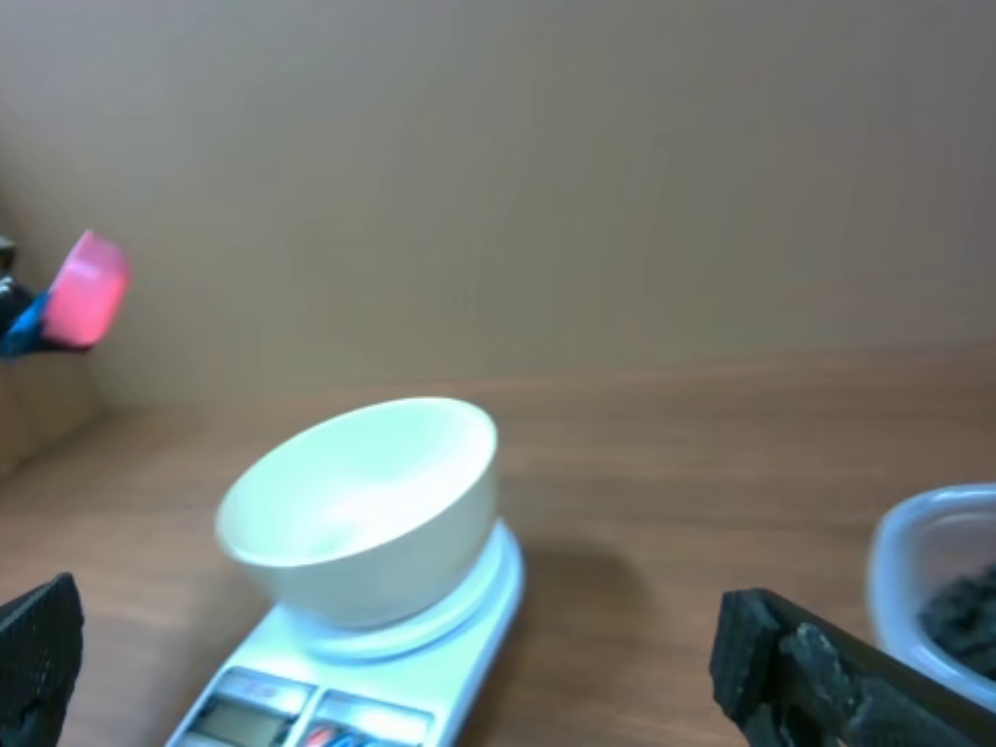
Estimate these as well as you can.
Prompt: Which side of the fingers is the white bowl near column 355, row 521 on, and how far over?
Response: 39 mm left

Prompt: How far must the end effector travel sideways and vertically to aim directly at the scale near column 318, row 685?
Response: 50 mm left, then 228 mm down

Prompt: Figure out whether the pink scoop lies left or right of the hand.
Response: Left

Prompt: How far must the end effector move forward until its tips are level with the pink scoop?
Response: 330 mm

